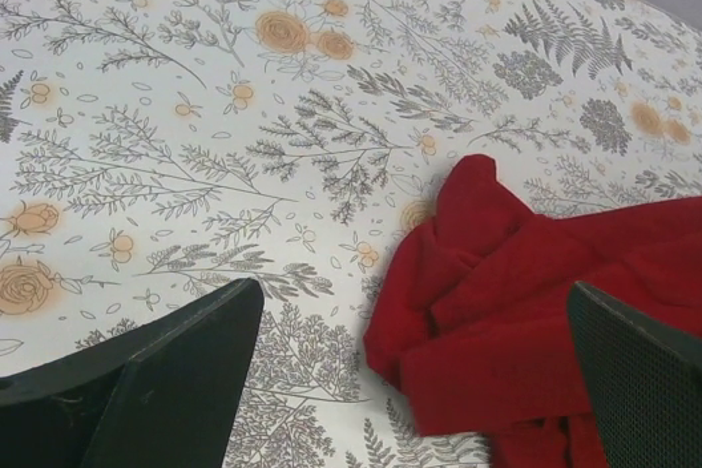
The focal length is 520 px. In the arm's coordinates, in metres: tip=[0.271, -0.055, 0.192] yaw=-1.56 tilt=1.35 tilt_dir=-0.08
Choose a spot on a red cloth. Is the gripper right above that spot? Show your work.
Red cloth: pixel (456, 343)
Spot straight below the gripper: (289, 387)
Offset right in the picture ≈ 0.078 m
Offset up in the picture ≈ 0.021 m
Picture right, in the arm's axes = (cos(yaw), sin(yaw)) = (cos(-1.56), sin(-1.56)) = (0.011, -1.000)
Picture up, in the arm's axes = (-sin(yaw), cos(yaw)) = (1.000, 0.011)
Move = offset right · picture right + offset up · picture up = 0.078 · (0.011, -1.000) + 0.021 · (1.000, 0.011) = (0.022, -0.078) m
Target = tip + move = (0.271, -0.055) + (0.022, -0.078) = (0.293, -0.133) m
Length of the move = √(0.022² + (-0.078)²) = 0.081 m
Lined up (within 0.02 m)? 0.081 ≥ 0.02, so no
